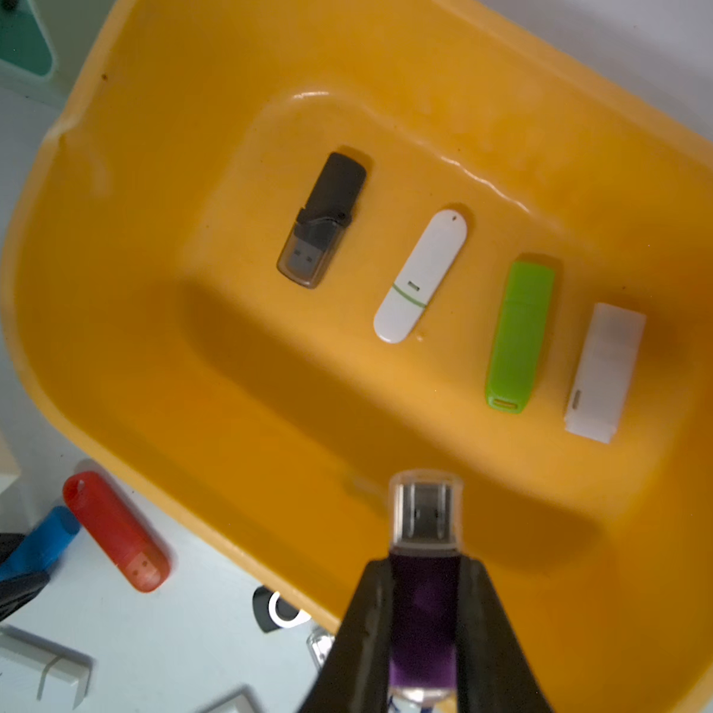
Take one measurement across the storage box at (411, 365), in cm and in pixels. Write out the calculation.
Actual size ~ 16.3 cm
Edges: (275, 588), (591, 72)
Size in the image = sqrt((591 - 275)**2 + (588 - 72)**2) = 605 px
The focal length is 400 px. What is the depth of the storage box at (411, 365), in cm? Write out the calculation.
Distance = focal length * actual size / size in the image = 400 * 16.3 / 605 = 10.8 cm
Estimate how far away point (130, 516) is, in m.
0.191
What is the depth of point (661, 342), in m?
0.168
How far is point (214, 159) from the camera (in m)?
0.171
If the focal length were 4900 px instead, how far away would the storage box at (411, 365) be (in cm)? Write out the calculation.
Distance = focal length * actual size / size in the image = 4900 * 16.3 / 605 = 132.0 cm
